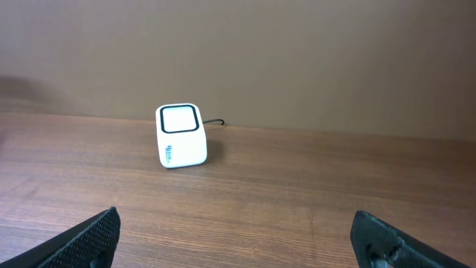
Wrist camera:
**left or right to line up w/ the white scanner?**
left

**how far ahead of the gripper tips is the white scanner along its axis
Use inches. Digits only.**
13.8

